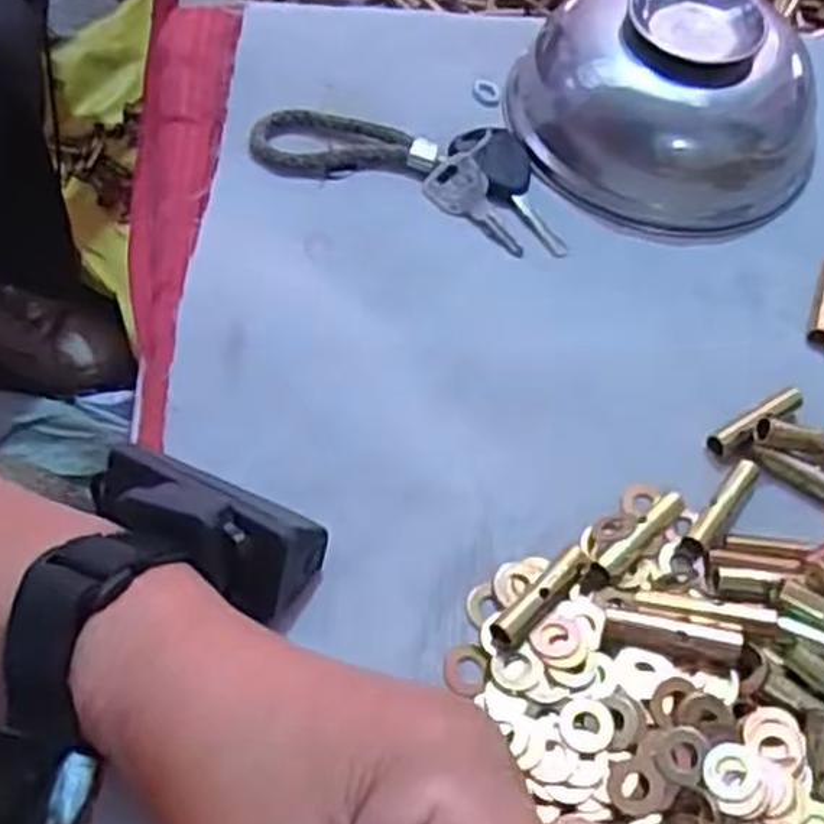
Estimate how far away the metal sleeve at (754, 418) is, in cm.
37.0
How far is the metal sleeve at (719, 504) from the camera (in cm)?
34.9
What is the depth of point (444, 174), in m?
0.41
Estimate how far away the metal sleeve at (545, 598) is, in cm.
32.0
